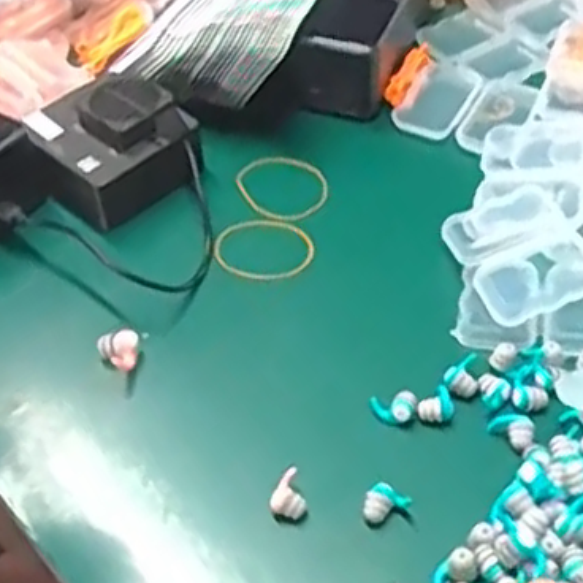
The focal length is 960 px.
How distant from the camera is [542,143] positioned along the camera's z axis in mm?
523

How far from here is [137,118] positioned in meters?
0.497

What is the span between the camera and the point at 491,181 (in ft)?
1.641

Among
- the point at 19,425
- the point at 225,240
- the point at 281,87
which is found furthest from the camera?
the point at 281,87

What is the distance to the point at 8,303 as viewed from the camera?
0.474m

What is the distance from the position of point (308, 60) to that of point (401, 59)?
2.54 inches

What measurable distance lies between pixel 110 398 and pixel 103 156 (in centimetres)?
13.4

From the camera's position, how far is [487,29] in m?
0.611

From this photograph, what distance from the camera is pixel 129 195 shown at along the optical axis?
0.511 m

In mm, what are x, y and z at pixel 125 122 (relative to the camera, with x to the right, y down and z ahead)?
(-85, -87, 497)

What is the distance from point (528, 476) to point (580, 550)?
1.56 inches

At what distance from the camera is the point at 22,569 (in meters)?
1.151

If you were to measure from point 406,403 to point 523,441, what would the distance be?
51mm

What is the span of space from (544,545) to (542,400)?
8.1 cm

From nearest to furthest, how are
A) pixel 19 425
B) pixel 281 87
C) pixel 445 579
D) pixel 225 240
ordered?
1. pixel 445 579
2. pixel 19 425
3. pixel 225 240
4. pixel 281 87

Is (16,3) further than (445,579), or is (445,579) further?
(16,3)

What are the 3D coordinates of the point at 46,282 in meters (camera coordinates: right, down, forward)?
(-0.121, -0.004, 0.475)

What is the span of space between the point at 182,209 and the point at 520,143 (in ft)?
0.613

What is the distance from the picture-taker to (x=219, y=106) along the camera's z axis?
0.547 metres

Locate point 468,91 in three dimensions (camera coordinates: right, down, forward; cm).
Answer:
(10.4, -11.7, 56.3)

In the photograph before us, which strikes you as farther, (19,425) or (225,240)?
(225,240)

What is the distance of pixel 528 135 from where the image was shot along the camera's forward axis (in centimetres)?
52.5

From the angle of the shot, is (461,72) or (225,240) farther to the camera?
(461,72)
